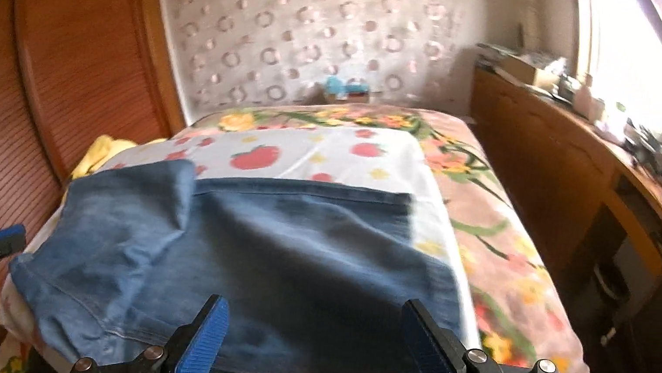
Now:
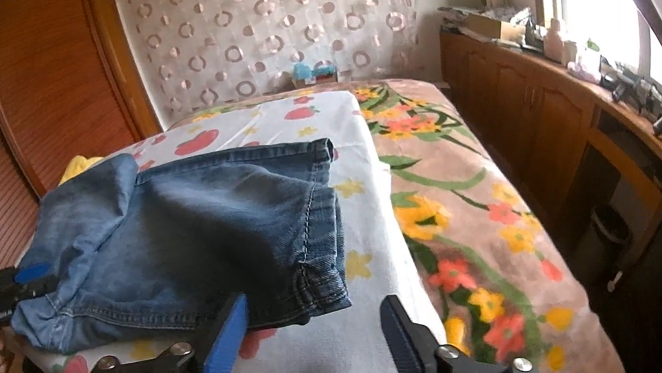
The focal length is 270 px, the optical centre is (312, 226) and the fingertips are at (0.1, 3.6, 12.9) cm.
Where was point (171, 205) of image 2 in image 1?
[246, 233]
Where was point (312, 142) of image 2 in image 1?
[395, 194]
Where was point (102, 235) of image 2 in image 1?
[159, 248]
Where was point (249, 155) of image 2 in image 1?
[329, 192]
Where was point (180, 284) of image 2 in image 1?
[270, 329]
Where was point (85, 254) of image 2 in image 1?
[141, 268]
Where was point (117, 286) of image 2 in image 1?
[185, 315]
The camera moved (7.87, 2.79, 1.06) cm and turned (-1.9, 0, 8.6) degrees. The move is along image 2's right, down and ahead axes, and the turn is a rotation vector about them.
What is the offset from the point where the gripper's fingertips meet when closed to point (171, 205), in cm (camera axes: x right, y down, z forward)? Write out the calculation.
In image 1: (246, 233)
Lens distortion: too large to triangulate
Estimated depth ~ 21.5 cm
Right of the camera ~ -12.5 cm
Down from the camera ~ -1.8 cm
From the fingertips = (right, down, depth) - fingertips = (-12.5, -1.8, 21.5) - (0.1, 3.6, 12.9) = (-12.6, -5.4, 8.6) cm
Would the fingertips close on that exact spot? no
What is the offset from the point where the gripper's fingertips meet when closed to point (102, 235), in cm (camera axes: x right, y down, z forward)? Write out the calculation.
In image 1: (159, 248)
Lens distortion: too large to triangulate
Estimated depth ~ 22.7 cm
Right of the camera ~ -22.8 cm
Down from the camera ~ 1.0 cm
From the fingertips = (right, down, depth) - fingertips = (-22.8, 1.0, 22.7) - (0.1, 3.6, 12.9) = (-22.9, -2.6, 9.8) cm
Would the fingertips close on that exact spot? no
